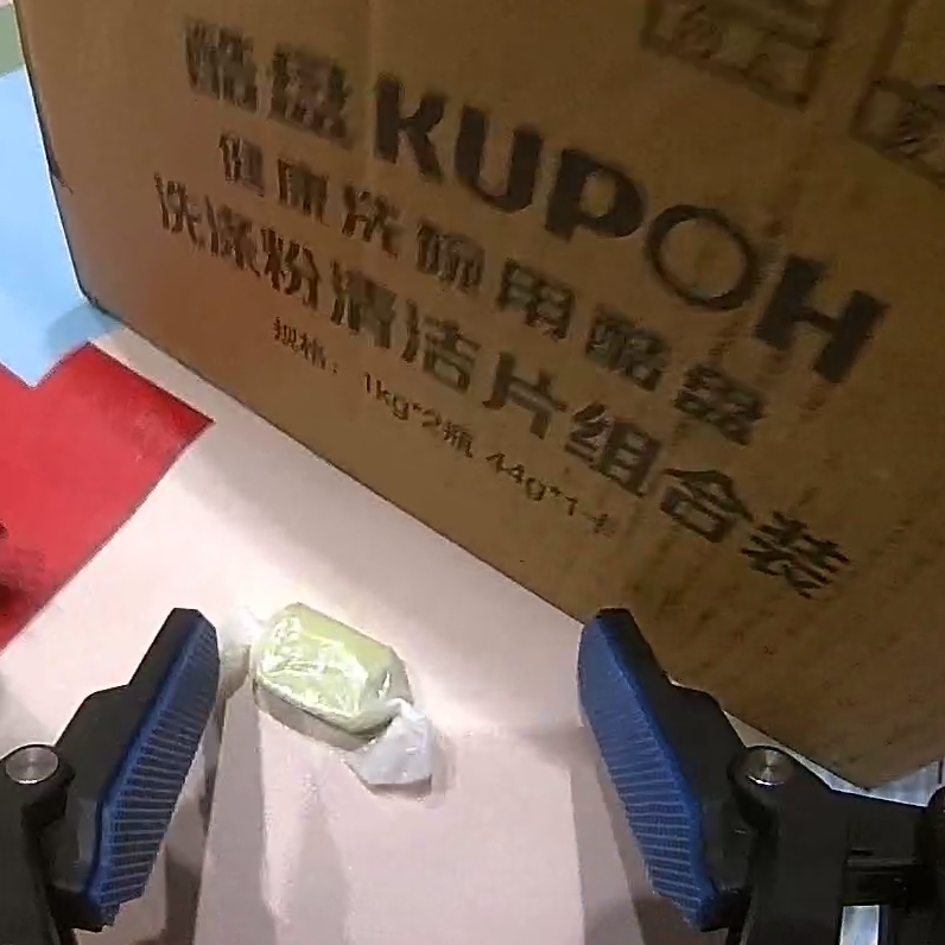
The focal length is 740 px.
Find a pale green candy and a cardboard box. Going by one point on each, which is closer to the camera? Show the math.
Pale green candy: pixel (317, 664), depth: about 12.4 cm
Cardboard box: pixel (706, 118), depth: about 6.2 cm
Depths: 6.2 < 12.4
Closer: cardboard box
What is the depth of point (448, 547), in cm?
14.9
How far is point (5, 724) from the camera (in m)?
0.118
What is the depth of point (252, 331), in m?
0.144
